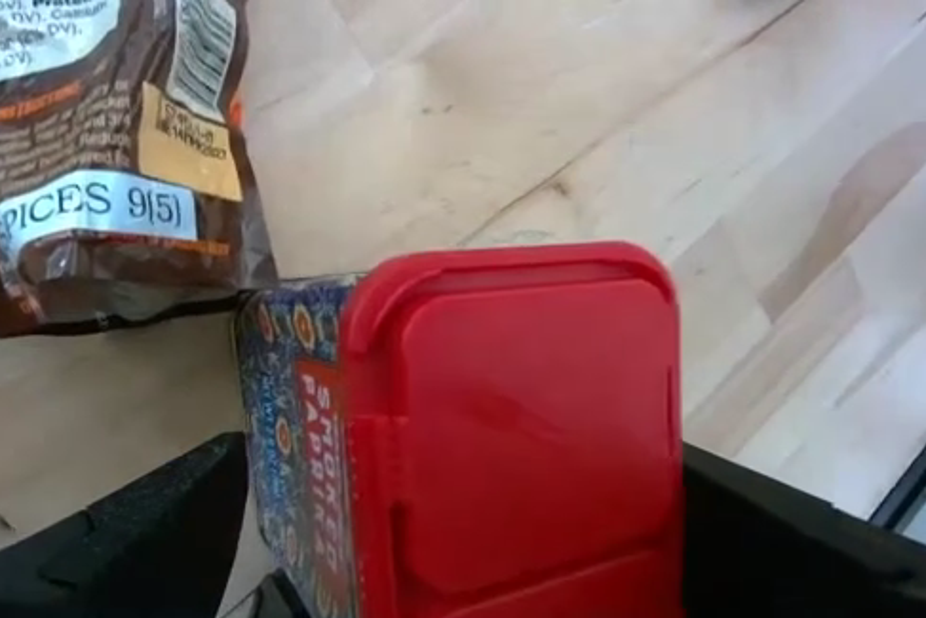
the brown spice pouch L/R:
left
